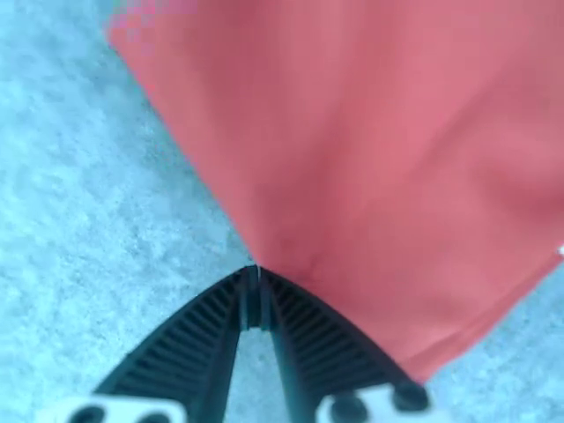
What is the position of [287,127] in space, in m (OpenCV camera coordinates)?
(0.002, -0.026, 0.121)

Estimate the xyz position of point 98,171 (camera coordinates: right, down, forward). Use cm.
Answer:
(-6.7, -1.5, 14.7)

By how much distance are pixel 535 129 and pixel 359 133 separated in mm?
50

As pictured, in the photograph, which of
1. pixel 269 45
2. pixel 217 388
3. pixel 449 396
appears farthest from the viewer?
pixel 449 396

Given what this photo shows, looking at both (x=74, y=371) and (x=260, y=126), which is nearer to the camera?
(x=260, y=126)

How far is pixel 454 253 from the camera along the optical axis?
0.12 meters

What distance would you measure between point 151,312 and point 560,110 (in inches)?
6.11

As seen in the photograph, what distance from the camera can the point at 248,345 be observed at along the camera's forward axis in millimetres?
159

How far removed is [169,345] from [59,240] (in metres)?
0.09

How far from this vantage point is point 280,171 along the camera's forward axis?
124 mm

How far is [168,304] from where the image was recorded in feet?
0.52

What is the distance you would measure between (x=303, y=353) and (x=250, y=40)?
0.281ft

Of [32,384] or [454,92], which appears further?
[32,384]

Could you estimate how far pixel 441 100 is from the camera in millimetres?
117

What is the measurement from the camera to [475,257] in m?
0.12

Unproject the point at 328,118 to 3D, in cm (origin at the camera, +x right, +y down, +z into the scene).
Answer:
(1.4, -2.8, 11.9)

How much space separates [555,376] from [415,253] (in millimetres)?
89

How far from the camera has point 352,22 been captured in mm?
112

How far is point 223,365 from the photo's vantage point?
100 mm

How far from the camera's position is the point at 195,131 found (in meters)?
0.12

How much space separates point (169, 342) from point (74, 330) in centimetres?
8.9

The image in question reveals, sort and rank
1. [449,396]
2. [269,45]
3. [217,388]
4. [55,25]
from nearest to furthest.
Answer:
[217,388]
[269,45]
[55,25]
[449,396]

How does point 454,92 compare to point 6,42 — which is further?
point 6,42
